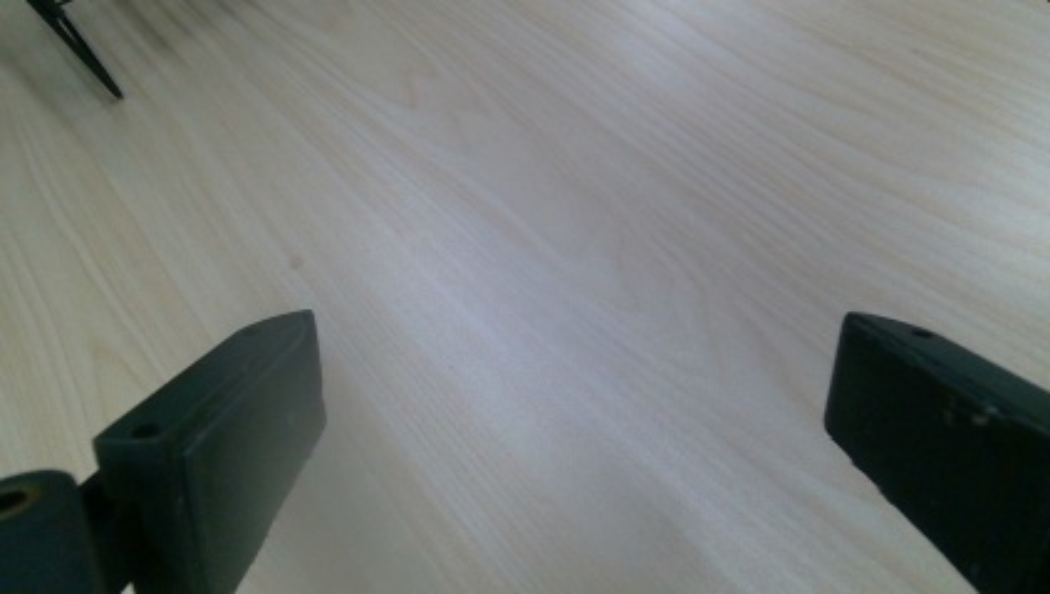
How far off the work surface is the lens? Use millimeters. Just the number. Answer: 182
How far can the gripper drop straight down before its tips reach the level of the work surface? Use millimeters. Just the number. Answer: 78
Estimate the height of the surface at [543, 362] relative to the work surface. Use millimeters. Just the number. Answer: 0
